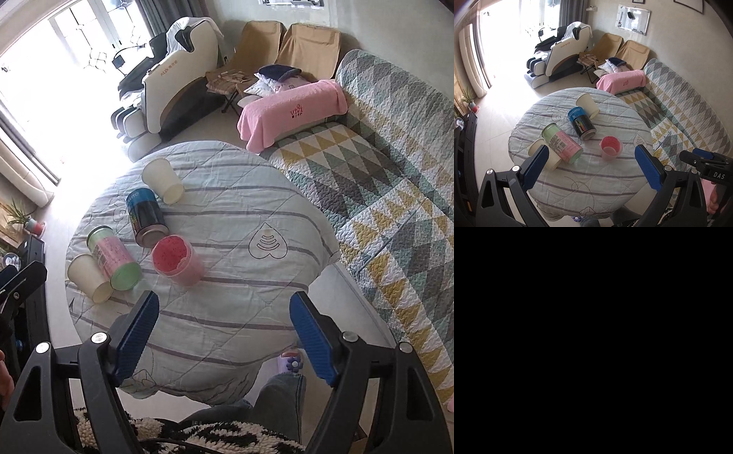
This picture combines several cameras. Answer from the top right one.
Compute the real length of the dark CoolTowel can near (582, 124). Answer in millimetres. A rough figure will do.

123

How wide should I open the fingers to get around the dark CoolTowel can near (582, 124) in millimetres? A rough figure will do.

64

the toppled paper cup near (553, 159) or the pink measuring cup near (611, 147) nearer to camera

toppled paper cup

Which is more close to camera, the dark CoolTowel can near (582, 124) or the pink-and-green canister near (562, 143)?

pink-and-green canister

